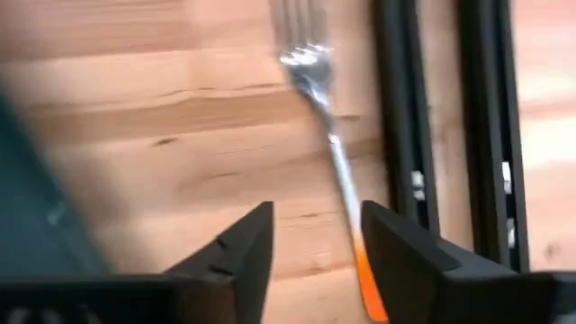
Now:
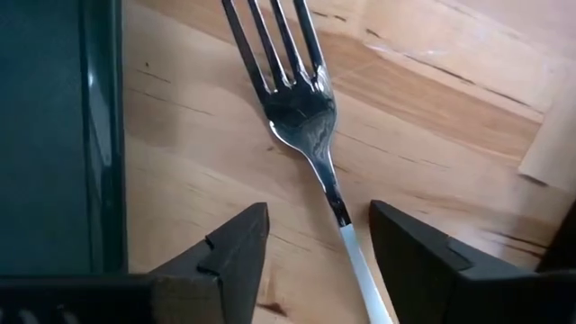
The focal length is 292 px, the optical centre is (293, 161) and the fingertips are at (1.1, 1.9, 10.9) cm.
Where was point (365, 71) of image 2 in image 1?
[212, 111]
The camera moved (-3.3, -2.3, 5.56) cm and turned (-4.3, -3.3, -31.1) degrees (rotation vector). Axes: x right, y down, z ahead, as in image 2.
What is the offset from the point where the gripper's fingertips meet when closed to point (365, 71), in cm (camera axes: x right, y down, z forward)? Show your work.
In image 1: (212, 111)
Lens distortion: small
Without the rotation = (212, 111) rotated by (4.3, 3.3, 31.1) degrees = (271, 59)
Parallax in x = 271 - 365 = -94 px
Pixels from centre = 271 - 293 = -22 px
Depth = (focal length · move right - pixels from centre · move ahead) / parallax = (292 · (-3.3) - (-22) · 5.56) / (-94) = (-963.6 - (-122.32)) / (-94) = -841.28 / (-94) = 8.9 cm
Right of the camera = (x - centre x) · depth / focal length = (365 - 293) · 8.9 / 292 = 2.2 cm
Down from the camera = (y - centre y) · depth / focal length = (71 - 161) · 8.9 / 292 = -2.7 cm
From the fingertips = (right, down, depth) - fingertips = (2.2, -2.7, 8.9) - (1.1, 1.9, 10.9) = (1.1, -4.6, -2.0) cm
Between the fingers? no
